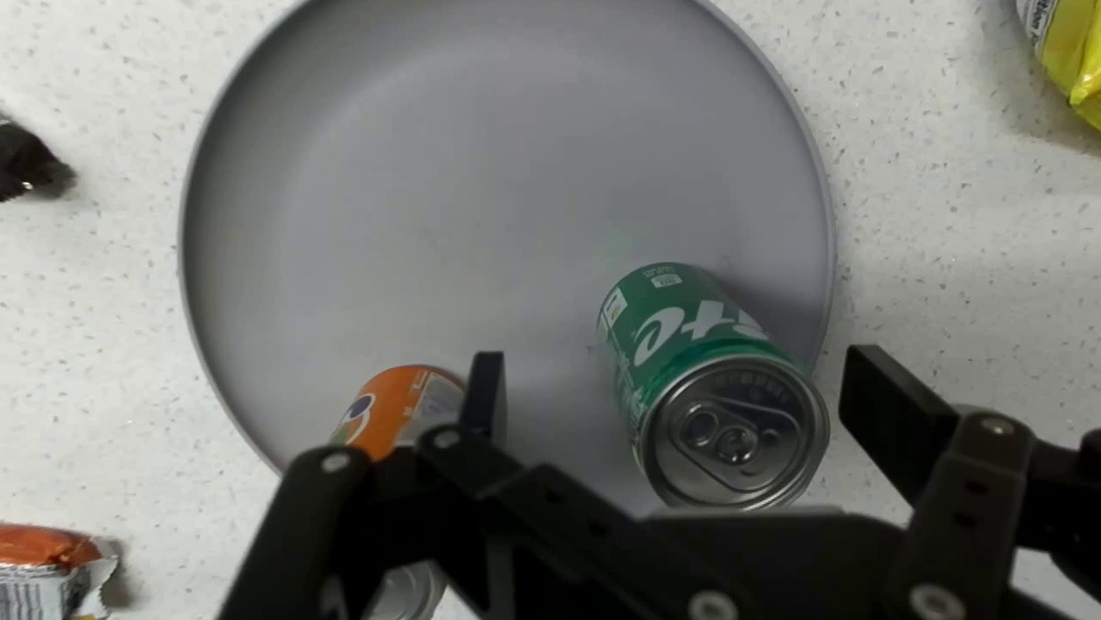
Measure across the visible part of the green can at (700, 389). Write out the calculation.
Real size ≈ 5.0 cm
Opposite edges: (626, 415), (791, 358)
Size in the image = √((791 − 626)² + (415 − 358)²) = 175 px
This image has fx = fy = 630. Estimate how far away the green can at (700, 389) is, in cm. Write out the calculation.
Distance = focal length × real size / size in the image = 630 × 5.0 / 175 = 18.0 cm
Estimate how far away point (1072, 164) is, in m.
0.26
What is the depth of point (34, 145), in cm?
24.0
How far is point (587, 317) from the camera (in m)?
0.27
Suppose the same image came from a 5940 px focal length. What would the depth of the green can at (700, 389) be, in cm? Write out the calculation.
Distance = focal length × real size / size in the image = 5940 × 5.0 / 175 = 169.7 cm
